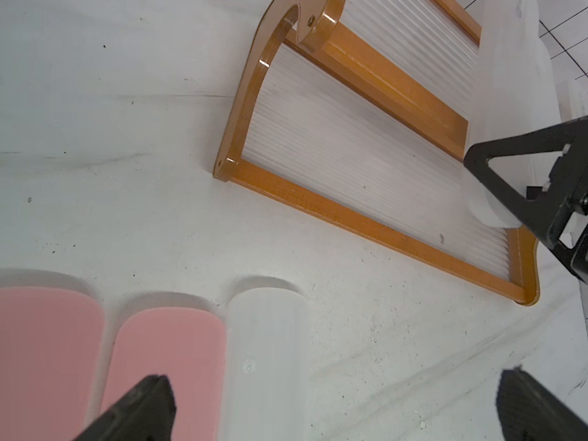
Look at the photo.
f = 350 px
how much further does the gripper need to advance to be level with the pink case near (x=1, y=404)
62 mm
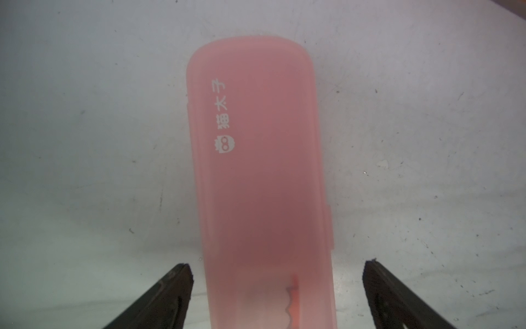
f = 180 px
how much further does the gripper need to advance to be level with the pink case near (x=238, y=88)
58 mm
